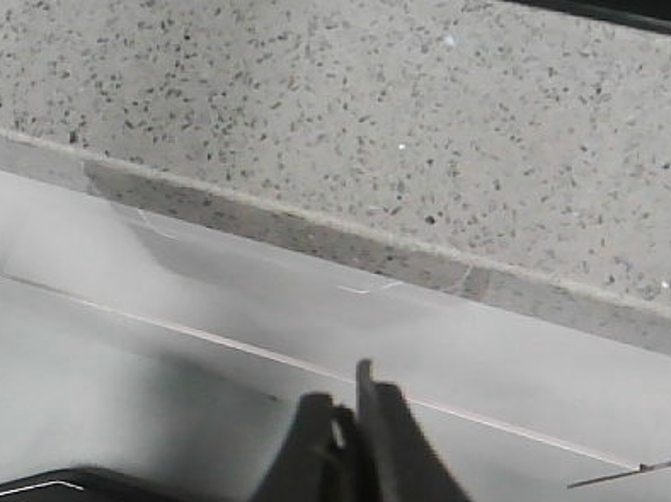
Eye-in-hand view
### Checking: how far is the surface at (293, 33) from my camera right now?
About 266 millimetres.

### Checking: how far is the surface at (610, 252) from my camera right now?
About 238 millimetres.

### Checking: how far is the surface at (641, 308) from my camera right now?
About 233 millimetres.

